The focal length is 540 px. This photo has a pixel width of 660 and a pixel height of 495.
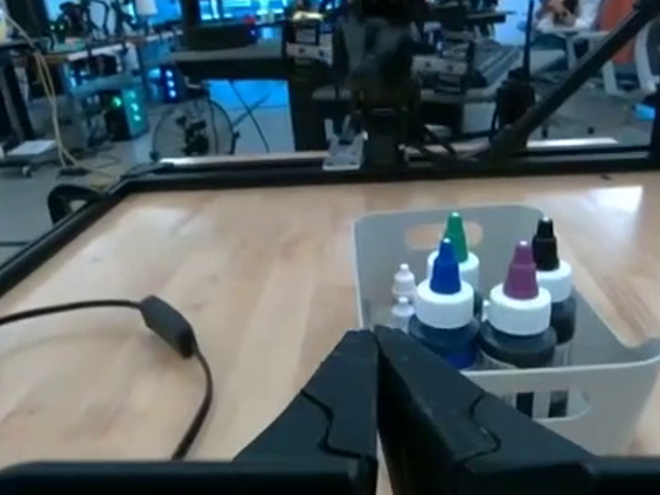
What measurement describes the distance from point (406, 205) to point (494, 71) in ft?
1.469

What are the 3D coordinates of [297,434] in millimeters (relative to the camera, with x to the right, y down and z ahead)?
(-4, 22, 64)

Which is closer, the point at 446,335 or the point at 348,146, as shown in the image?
the point at 446,335

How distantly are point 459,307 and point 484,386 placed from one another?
0.038 m

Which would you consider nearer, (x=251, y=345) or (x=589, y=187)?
(x=251, y=345)

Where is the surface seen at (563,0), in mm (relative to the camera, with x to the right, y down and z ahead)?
(1375, -1455, 3156)

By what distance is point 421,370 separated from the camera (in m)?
0.084

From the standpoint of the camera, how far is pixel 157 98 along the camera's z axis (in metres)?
4.708

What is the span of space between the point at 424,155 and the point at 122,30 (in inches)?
175.88

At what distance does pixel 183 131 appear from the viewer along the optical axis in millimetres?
3290

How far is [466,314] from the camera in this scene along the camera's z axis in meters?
0.254

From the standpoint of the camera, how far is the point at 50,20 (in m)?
4.036

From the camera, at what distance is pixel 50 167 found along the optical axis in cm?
383.4

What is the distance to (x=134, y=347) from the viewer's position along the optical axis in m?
0.413

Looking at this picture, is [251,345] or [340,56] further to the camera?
[340,56]

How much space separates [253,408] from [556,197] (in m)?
0.462

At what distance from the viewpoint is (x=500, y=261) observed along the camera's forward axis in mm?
404
